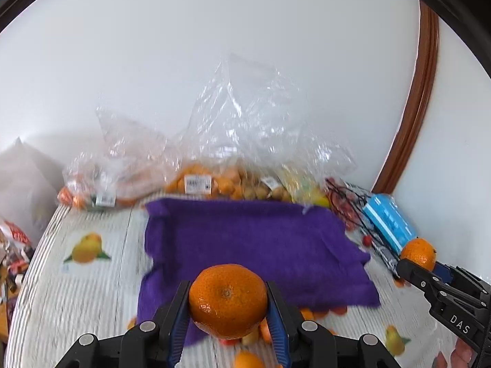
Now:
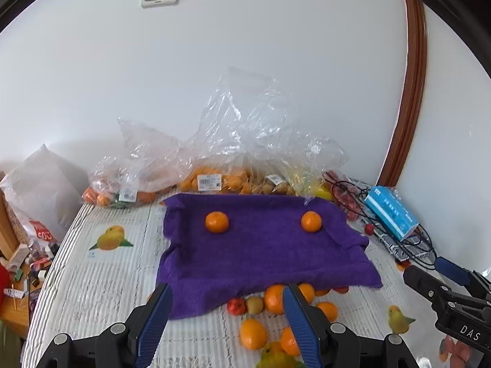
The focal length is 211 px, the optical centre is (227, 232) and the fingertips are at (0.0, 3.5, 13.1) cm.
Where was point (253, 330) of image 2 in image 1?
[247, 363]
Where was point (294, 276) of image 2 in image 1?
[291, 299]
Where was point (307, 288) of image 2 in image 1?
[307, 311]
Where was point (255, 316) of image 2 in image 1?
[249, 347]
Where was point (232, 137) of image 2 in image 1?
[229, 137]
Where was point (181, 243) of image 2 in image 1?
[164, 261]
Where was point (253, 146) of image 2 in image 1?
[253, 149]
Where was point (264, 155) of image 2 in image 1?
[266, 160]
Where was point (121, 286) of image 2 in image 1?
[99, 309]
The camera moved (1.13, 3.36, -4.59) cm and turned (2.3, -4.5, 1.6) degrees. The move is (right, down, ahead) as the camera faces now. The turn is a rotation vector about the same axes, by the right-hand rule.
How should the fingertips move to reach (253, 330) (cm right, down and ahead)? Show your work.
In image 1: (247, 363)
Lens distortion: too large to triangulate
Estimated depth ≈ 22.8 cm
Right of the camera ≈ 3.0 cm
Down from the camera ≈ 11.5 cm
From the fingertips = (right, down, depth) − fingertips = (3.0, 11.5, 22.8) − (0.0, 3.5, 13.1) = (3.0, 8.0, 9.7) cm
Between the fingers? no
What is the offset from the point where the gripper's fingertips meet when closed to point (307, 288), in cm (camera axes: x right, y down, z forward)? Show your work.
In image 1: (307, 311)
Lens distortion: too large to triangulate
Estimated depth ≈ 27.5 cm
Right of the camera ≈ 11.3 cm
Down from the camera ≈ 7.9 cm
From the fingertips = (right, down, depth) − fingertips = (11.3, 7.9, 27.5) − (0.0, 3.5, 13.1) = (11.3, 4.4, 14.4) cm
Between the fingers? no
